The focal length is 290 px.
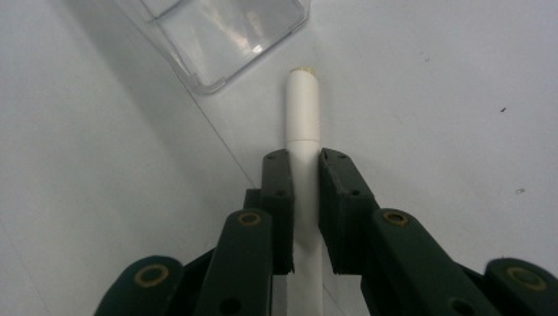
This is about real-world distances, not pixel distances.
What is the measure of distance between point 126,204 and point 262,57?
0.265 feet

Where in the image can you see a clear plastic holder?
(217, 40)

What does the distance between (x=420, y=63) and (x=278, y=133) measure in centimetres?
6.5

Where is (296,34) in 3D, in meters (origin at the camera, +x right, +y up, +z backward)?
(0.008, 0.051, -0.119)

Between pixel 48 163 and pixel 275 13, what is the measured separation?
0.113 meters

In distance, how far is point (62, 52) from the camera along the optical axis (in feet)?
0.401

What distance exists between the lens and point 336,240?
0.075 m

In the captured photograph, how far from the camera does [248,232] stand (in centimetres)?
6.5

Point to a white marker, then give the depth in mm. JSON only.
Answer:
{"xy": [303, 104], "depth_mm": 91}

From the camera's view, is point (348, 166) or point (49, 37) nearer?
point (348, 166)

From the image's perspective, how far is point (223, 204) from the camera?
111 millimetres

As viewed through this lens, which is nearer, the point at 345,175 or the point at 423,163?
the point at 345,175

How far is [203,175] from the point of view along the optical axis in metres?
0.113

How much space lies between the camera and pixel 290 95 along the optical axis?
104 mm

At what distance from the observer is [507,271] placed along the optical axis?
5.5 cm

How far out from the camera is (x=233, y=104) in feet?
0.382

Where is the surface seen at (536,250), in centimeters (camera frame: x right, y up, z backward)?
(9.6, -3.5, -10.5)

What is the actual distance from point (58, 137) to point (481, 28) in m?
0.180
